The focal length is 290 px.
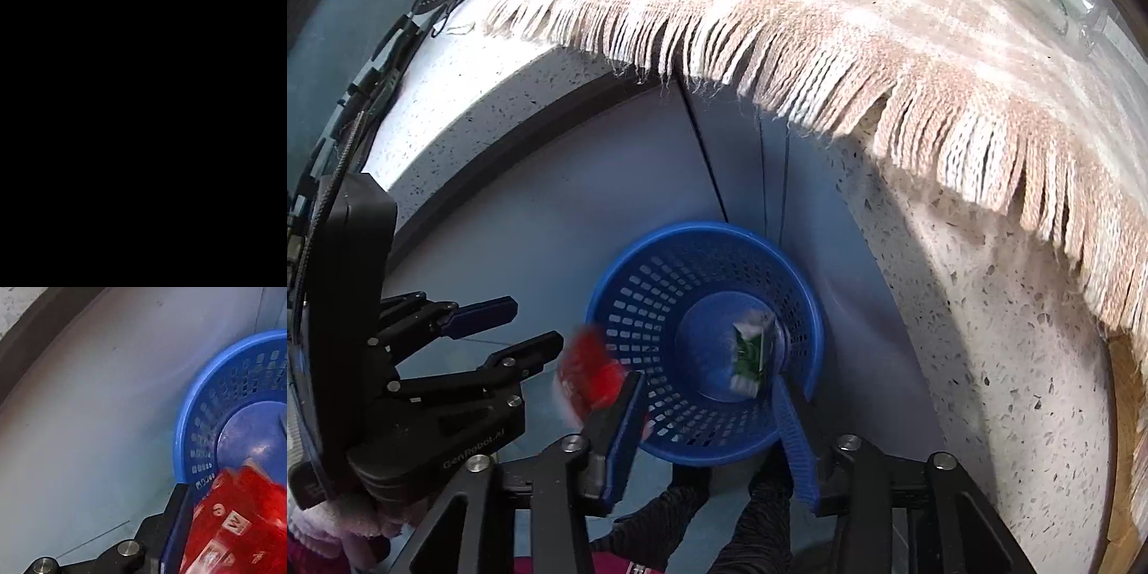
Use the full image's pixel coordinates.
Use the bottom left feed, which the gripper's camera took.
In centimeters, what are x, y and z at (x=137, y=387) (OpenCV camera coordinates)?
(-0.5, -3.0, 20.6)

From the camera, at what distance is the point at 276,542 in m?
0.109

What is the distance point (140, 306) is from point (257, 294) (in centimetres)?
14.3

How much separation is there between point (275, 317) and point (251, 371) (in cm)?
7.6

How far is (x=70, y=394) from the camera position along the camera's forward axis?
15.4cm

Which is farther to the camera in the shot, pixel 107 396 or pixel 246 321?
pixel 246 321

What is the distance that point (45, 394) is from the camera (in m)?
0.140

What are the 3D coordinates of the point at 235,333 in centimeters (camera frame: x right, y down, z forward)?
(8.7, -9.6, 26.5)

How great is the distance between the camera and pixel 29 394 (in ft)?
0.428

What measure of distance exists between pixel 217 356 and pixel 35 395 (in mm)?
191

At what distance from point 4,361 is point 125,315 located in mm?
68

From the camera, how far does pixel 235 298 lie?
0.663 feet

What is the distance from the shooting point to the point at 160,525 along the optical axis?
0.302ft

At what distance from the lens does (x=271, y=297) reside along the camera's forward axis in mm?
246

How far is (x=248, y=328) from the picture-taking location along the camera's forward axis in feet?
0.911

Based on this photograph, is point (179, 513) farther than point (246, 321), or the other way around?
point (246, 321)

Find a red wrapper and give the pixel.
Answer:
(238, 547)
